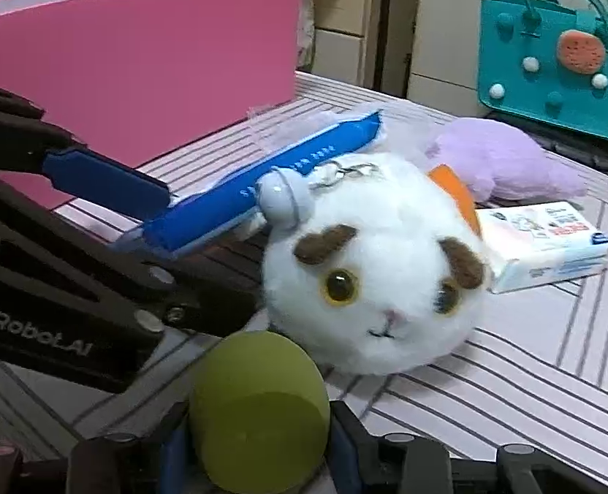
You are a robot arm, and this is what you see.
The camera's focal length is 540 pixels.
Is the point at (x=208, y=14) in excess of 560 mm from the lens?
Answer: no
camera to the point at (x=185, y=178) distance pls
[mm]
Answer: The depth is 307 mm.
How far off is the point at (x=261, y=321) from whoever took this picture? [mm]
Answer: It's 209 mm away.
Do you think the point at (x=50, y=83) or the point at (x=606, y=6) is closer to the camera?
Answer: Should be the point at (x=50, y=83).
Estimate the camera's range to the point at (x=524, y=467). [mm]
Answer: It's about 82 mm away.
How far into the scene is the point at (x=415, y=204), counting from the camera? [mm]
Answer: Around 166 mm.
